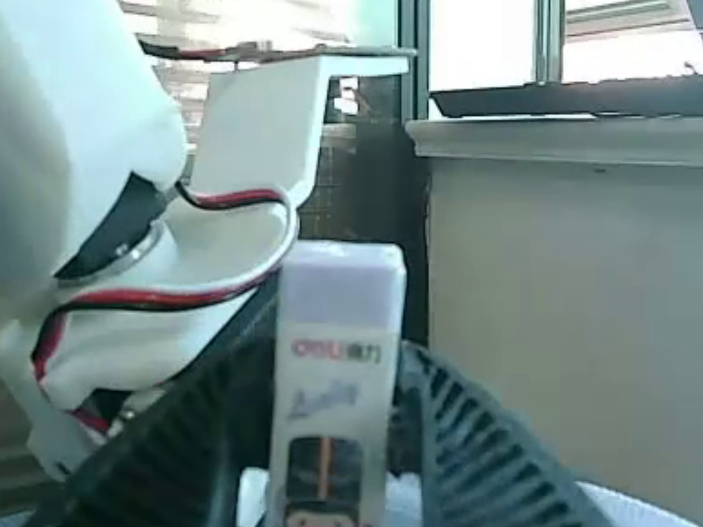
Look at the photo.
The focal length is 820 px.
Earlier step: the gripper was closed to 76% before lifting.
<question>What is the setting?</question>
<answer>Indoors, near a window</answer>
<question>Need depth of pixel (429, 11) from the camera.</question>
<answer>Its depth is about 74.6 centimetres.</answer>
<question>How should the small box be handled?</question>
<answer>Grip it gently by its sides so that it doesn't get crushed or slip.</answer>
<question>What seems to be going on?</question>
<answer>A robot gripper seems to be holding a small white box so it can be moved.</answer>
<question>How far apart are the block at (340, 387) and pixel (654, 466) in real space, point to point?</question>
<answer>Close to 51.4 centimetres.</answer>
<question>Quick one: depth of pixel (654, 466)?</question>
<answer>56.4 centimetres from the camera.</answer>
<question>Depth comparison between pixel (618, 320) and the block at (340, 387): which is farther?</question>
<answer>Pixel (618, 320) is the more distant one.</answer>
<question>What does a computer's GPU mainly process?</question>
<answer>Graphics and parallel calculations</answer>
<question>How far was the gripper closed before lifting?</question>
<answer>76%</answer>
